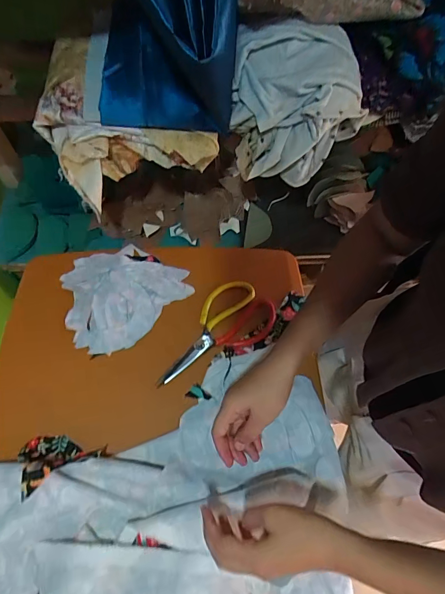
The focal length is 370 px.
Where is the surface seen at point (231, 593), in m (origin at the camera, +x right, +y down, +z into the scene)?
(0.010, 0.329, 0.413)

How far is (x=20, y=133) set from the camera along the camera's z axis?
0.761 metres

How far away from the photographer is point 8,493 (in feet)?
1.514

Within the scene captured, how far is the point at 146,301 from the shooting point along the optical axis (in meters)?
0.594

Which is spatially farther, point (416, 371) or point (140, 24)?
point (140, 24)

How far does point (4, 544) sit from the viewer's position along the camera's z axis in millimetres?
448

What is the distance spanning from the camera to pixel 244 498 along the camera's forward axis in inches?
16.85

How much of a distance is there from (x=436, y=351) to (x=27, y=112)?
656mm

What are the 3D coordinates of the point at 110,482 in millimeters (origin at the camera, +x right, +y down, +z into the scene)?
(-139, 231, 462)

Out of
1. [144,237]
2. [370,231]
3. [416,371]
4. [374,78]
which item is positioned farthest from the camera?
[144,237]

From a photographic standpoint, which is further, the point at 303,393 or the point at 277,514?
the point at 303,393

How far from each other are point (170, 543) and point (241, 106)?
22.21 inches

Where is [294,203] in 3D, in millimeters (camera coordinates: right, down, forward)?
(154, -199, 793)

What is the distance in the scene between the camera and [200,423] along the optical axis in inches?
19.96

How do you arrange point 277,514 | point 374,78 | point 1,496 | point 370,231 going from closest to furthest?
point 277,514, point 370,231, point 1,496, point 374,78

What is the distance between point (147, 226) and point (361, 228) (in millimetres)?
456

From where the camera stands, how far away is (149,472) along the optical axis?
18.28 inches

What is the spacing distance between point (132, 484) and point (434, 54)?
26.94 inches

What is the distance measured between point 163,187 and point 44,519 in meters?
0.628

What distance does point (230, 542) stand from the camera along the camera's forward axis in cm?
33.6

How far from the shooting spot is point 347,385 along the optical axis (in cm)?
53.7

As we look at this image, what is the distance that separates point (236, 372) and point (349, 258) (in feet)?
0.746

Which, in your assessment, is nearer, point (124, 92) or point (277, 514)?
point (277, 514)
